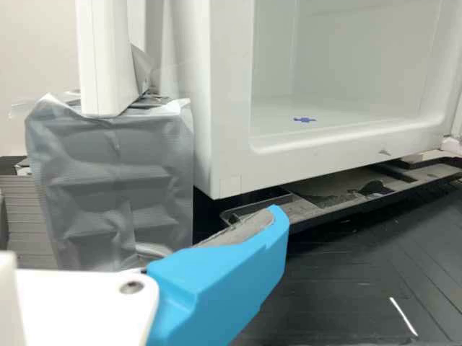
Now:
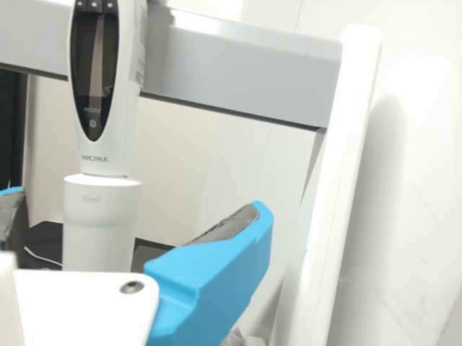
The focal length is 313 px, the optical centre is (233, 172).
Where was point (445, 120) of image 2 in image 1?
out of view
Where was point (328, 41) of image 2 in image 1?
out of view
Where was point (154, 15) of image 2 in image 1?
out of view
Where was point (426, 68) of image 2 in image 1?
out of view
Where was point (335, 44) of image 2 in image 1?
out of view
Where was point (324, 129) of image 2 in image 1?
out of view
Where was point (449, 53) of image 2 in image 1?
out of view
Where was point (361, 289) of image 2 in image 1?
out of view
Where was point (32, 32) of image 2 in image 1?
out of view
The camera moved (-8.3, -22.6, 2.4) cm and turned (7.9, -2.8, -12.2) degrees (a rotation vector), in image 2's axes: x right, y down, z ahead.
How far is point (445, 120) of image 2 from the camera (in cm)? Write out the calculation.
Match in image 1: out of view, so can't triangulate
Estimated depth: about 17.4 cm
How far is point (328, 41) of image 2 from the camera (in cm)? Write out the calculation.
Match in image 1: out of view, so can't triangulate
Estimated depth: about 17.9 cm
